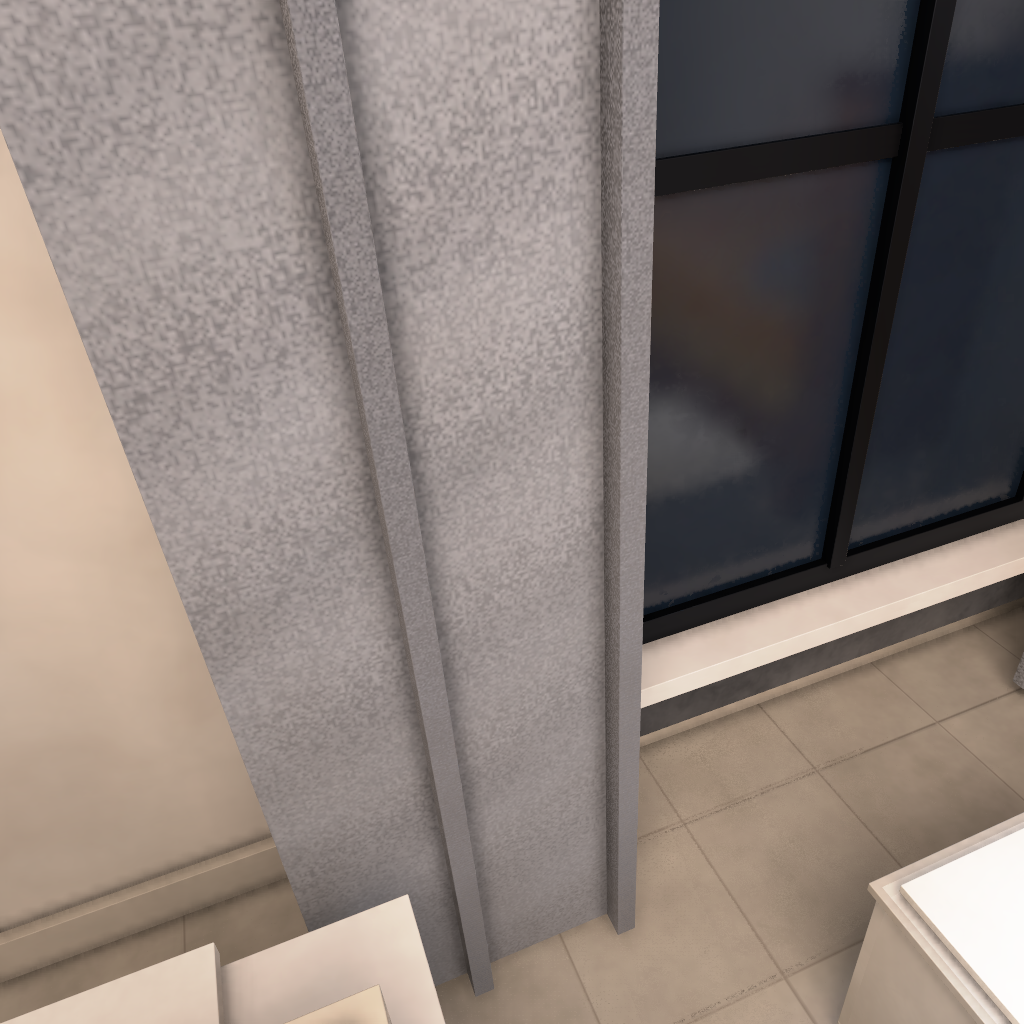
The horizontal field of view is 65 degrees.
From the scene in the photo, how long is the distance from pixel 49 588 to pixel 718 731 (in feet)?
5.276

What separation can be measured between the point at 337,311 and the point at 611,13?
39.9cm

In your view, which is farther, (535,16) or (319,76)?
(535,16)

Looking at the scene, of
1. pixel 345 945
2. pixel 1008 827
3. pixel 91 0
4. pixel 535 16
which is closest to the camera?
pixel 91 0

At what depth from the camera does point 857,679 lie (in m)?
2.240

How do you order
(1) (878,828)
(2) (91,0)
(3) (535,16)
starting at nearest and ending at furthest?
(2) (91,0) < (3) (535,16) < (1) (878,828)

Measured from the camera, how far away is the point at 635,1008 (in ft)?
5.129

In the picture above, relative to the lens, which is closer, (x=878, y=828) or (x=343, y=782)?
(x=343, y=782)

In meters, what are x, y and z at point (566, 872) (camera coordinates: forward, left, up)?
(1.542, -0.106, -0.699)

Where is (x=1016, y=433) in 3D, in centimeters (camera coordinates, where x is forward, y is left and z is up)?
(175.7, -111.4, 17.3)

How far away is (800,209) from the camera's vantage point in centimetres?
127.3

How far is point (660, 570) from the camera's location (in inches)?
61.70

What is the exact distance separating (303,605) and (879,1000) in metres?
1.161

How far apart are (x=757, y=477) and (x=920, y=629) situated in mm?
912

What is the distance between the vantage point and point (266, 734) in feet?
3.612

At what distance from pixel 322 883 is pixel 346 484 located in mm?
735

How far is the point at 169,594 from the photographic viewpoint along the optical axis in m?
1.421

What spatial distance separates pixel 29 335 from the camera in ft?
3.736

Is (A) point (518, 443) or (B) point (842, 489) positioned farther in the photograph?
(B) point (842, 489)

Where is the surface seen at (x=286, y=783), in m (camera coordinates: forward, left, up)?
(1.160, 0.329, -0.396)

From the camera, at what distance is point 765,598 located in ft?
5.563

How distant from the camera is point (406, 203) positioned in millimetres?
819

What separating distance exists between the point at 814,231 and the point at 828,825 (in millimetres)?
1344
